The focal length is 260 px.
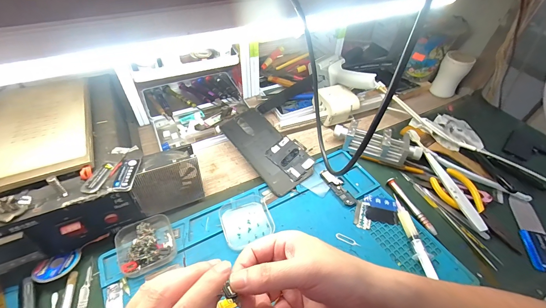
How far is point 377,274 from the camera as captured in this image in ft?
0.721

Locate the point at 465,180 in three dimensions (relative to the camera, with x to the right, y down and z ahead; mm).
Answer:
(282, 39, 389)

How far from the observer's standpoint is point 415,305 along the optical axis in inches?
8.42

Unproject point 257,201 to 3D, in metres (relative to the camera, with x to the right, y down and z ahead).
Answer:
(-0.022, 0.067, 0.371)

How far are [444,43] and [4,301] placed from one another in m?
0.763

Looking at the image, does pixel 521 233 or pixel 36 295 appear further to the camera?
pixel 521 233

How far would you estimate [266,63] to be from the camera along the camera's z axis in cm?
57.4

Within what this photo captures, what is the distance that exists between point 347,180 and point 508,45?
1.186 feet

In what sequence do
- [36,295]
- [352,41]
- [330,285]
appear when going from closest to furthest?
[330,285] → [36,295] → [352,41]

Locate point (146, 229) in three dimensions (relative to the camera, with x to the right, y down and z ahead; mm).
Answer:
(-155, 93, 325)

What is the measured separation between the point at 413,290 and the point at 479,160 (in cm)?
31.8

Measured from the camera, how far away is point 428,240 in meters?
0.341

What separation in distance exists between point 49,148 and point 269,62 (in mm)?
417

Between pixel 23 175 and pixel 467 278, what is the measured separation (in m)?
0.500

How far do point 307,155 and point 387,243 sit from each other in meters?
0.165

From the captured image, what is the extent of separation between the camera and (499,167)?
1.410 feet

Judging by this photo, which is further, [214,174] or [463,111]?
[463,111]

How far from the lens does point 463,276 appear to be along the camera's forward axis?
1.017 feet

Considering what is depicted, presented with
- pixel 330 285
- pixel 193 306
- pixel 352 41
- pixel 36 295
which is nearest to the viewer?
pixel 193 306

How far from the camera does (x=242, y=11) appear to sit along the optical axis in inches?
18.51

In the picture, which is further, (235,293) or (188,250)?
(188,250)

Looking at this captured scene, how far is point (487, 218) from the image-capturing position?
35.4cm

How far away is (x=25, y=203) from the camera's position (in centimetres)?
26.2
